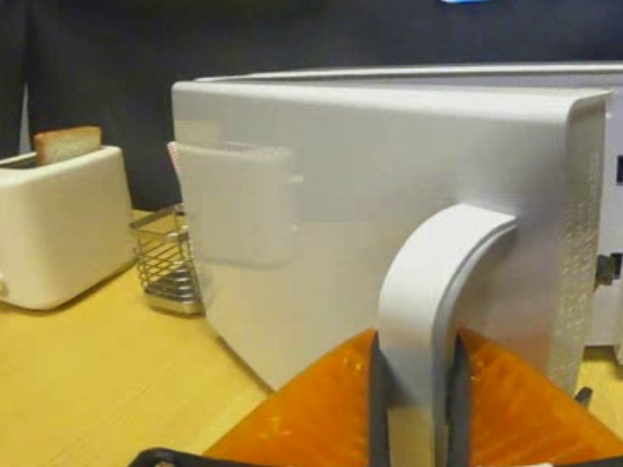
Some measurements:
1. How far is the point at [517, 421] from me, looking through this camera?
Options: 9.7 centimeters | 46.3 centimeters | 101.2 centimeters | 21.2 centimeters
9.7 centimeters
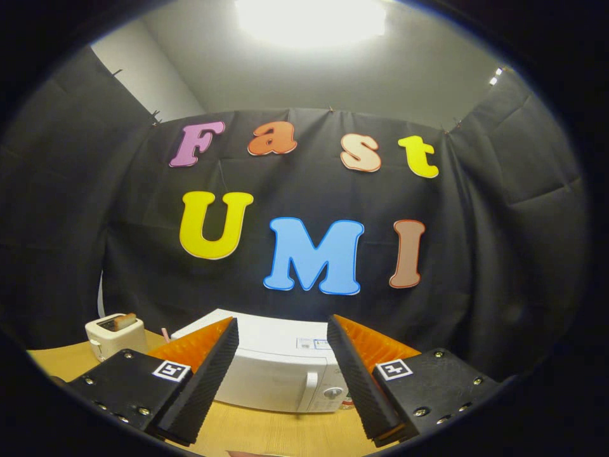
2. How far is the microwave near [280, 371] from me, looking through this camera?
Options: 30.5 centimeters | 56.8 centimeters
30.5 centimeters
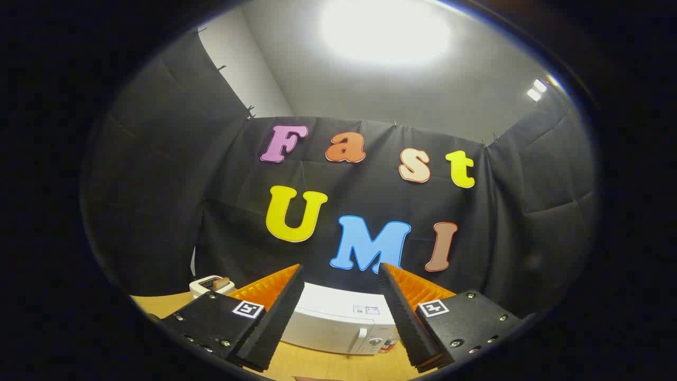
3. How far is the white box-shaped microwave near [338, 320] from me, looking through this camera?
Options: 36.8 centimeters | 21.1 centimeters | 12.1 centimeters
36.8 centimeters
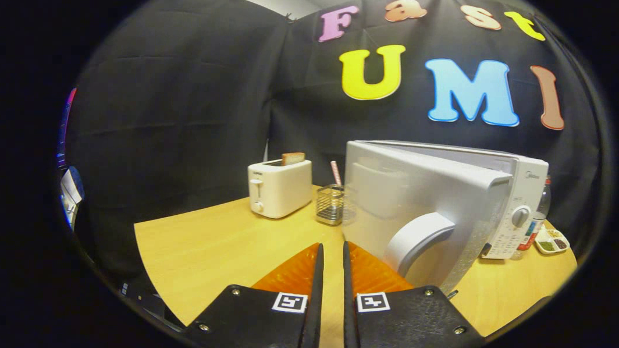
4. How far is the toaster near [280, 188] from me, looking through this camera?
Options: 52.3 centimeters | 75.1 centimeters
52.3 centimeters
